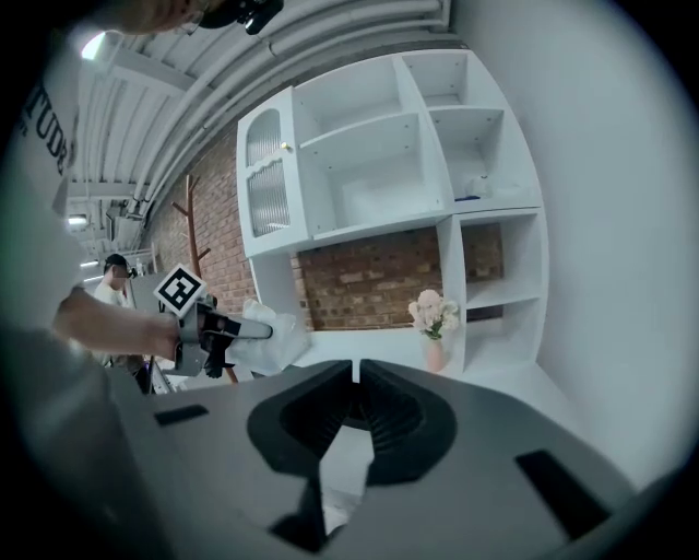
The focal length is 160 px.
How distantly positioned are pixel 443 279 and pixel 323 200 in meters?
0.554

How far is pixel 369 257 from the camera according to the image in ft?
2.515

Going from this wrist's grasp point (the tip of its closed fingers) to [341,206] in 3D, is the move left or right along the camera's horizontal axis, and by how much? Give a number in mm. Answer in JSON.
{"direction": "left", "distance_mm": 57}

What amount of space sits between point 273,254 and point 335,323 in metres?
0.479

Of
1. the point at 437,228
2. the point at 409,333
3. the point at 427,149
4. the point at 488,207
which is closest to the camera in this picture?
the point at 488,207

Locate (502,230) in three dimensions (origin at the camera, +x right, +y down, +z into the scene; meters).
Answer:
(0.572, -0.191, 0.505)

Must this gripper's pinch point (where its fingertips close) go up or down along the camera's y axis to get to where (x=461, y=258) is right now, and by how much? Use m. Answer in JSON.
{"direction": "up", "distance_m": 0.107}

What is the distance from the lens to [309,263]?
85.4cm

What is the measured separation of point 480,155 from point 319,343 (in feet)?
3.718

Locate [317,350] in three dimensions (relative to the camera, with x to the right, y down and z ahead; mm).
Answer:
(-197, 361, 786)

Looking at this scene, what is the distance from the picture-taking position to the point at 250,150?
0.482 meters

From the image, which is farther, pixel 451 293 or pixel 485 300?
pixel 451 293

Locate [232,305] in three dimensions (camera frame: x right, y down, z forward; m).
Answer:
(-0.977, 0.209, 1.115)

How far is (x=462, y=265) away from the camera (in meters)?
0.392

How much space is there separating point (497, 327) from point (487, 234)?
41.0cm

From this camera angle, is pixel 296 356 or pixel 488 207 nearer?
pixel 488 207

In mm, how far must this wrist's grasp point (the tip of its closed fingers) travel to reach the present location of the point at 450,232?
461

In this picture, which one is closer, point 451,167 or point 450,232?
point 450,232

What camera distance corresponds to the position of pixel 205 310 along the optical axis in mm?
192

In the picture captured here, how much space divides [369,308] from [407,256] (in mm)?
315

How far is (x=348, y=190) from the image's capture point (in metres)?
0.658

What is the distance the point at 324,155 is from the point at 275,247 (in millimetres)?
380

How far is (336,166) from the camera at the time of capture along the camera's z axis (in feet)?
2.009

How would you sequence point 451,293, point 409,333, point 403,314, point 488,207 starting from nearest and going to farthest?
1. point 488,207
2. point 451,293
3. point 409,333
4. point 403,314

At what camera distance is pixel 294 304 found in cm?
79.3

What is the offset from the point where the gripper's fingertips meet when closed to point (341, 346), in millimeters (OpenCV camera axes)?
(-65, 274, 665)

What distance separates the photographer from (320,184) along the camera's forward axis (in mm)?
578
